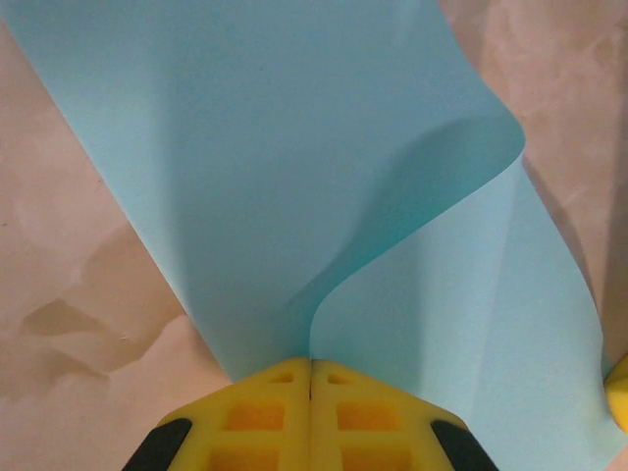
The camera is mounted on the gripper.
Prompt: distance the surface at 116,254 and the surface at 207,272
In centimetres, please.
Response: Around 2 centimetres

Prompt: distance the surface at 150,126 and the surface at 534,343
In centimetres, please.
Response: Around 12 centimetres

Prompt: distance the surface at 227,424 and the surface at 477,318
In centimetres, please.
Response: Around 7 centimetres

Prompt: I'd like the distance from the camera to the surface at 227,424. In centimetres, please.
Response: Around 7 centimetres

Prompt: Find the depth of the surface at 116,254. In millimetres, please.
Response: Around 85 millimetres

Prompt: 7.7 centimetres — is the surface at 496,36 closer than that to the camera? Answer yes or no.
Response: No

